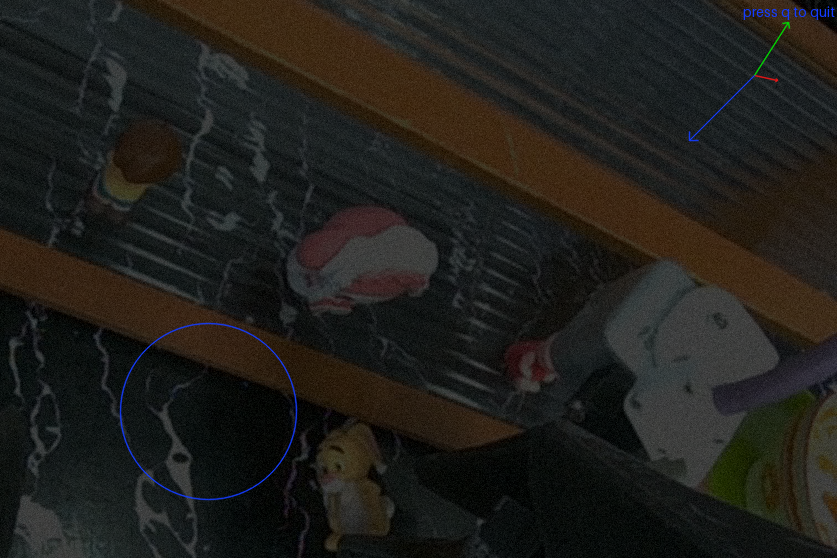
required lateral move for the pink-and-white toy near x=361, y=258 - Right
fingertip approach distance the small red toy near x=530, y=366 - 161 millimetres
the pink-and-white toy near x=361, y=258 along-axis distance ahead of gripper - 145 millimetres
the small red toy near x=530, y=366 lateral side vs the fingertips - Right
